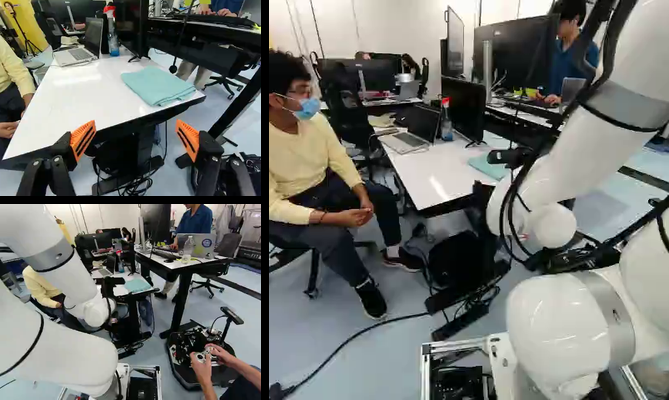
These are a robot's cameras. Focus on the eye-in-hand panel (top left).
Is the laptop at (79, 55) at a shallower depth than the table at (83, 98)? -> no
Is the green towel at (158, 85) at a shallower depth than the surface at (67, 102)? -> no
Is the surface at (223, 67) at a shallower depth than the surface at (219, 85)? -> yes
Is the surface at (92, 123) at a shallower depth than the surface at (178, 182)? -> yes
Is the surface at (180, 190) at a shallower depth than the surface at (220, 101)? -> yes
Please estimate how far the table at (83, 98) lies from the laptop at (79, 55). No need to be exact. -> 19 in
